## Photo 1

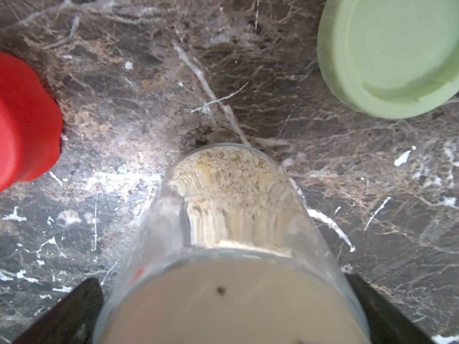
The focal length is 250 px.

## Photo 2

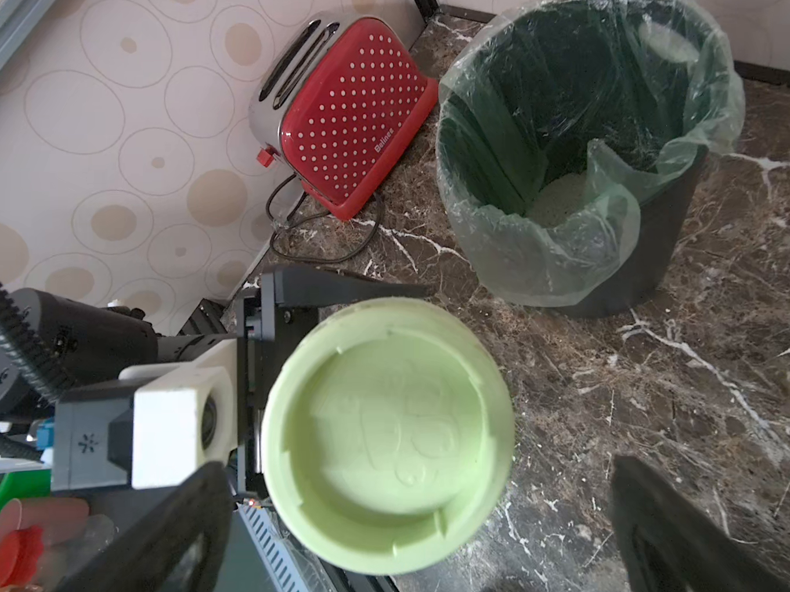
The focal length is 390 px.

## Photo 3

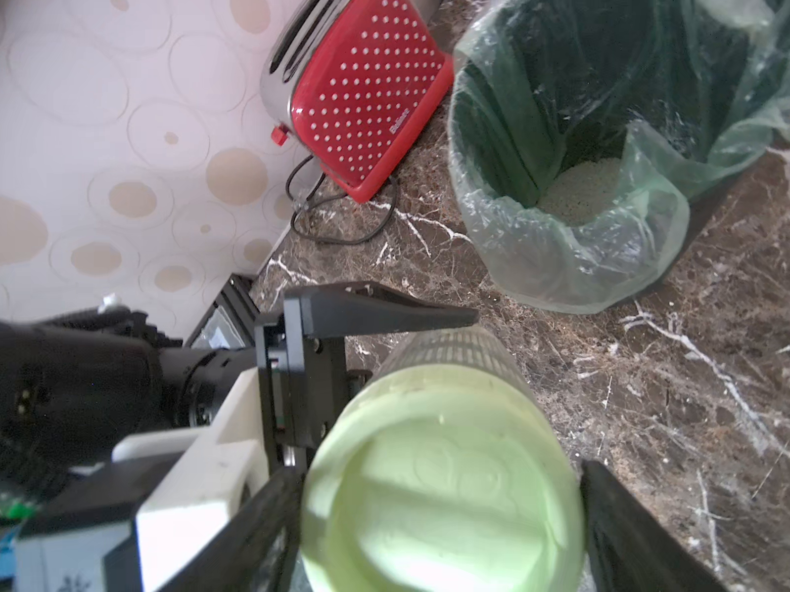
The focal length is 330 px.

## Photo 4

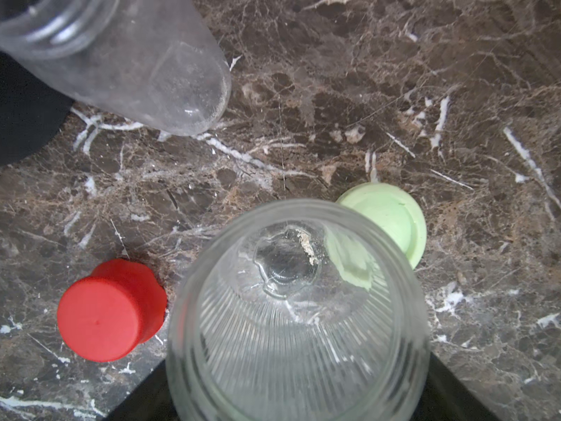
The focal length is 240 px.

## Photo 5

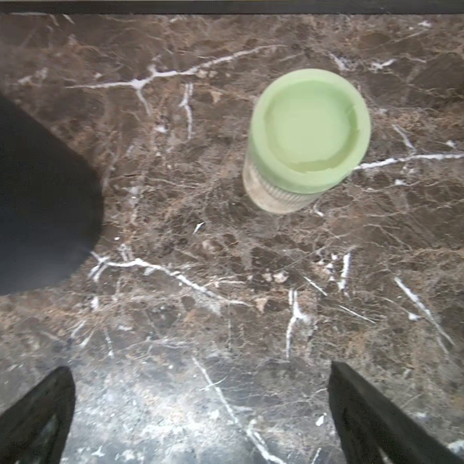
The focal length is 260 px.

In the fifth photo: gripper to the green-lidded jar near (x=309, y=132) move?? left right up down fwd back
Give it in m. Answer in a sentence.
0.074 m to the right, 0.064 m up and 0.129 m forward to get there.
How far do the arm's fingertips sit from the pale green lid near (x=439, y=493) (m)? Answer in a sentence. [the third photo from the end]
The fingertips are 0.007 m from the pale green lid near (x=439, y=493).
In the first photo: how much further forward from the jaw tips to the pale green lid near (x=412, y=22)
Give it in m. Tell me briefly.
0.074 m from the fingertips.
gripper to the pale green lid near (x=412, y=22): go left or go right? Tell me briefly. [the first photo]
Hmm, right.
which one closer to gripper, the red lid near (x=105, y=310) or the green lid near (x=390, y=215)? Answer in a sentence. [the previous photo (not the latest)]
Go with the green lid.
